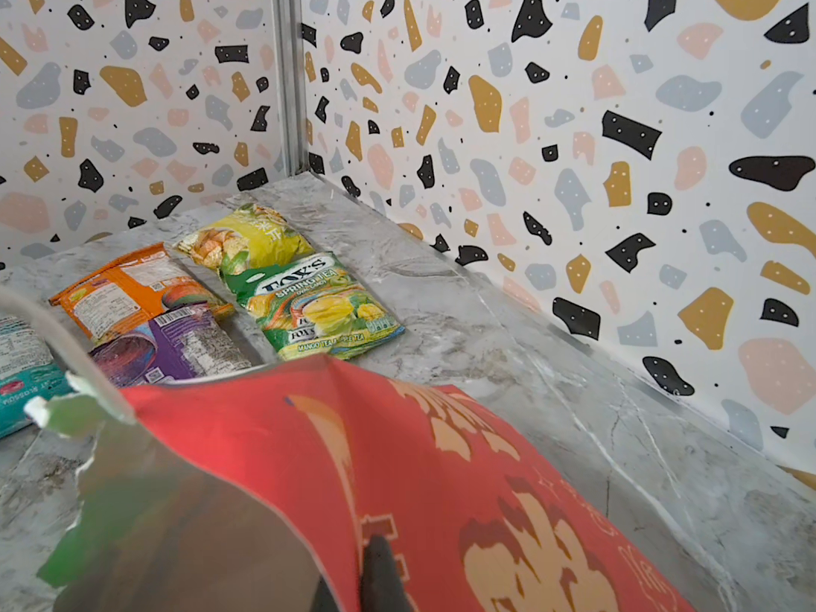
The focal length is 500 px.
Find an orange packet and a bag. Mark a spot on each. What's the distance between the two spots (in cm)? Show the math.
Orange packet: pixel (144, 284), depth ≈ 53.2 cm
Bag: pixel (318, 314), depth ≈ 49.1 cm
Gap in the image plane ≈ 19.1 cm
Depth gap = 53.2 - 49.1 = 4.1 cm
Total distance = √(gap in the image plane² + depth gap²) = √(19.1² + 4.1²) = 19.5 cm
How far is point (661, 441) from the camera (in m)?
0.43
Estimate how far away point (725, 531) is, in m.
0.37
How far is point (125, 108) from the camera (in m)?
0.69
